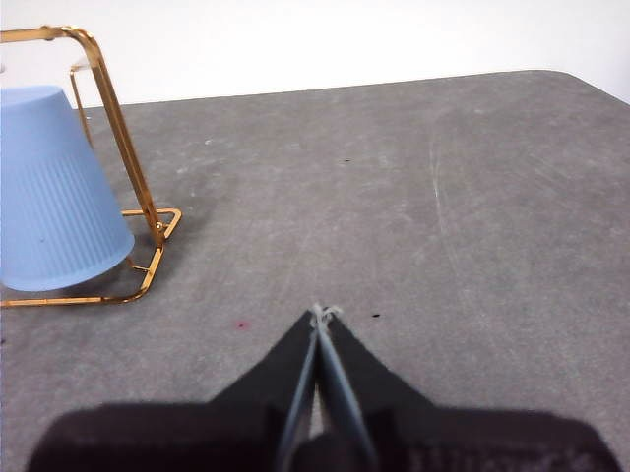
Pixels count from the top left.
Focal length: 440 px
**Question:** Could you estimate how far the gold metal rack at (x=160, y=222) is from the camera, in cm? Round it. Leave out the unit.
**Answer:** 38

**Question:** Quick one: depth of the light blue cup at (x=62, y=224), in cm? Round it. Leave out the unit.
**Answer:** 26

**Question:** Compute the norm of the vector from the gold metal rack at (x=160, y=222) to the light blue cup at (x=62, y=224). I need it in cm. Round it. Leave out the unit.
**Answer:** 12

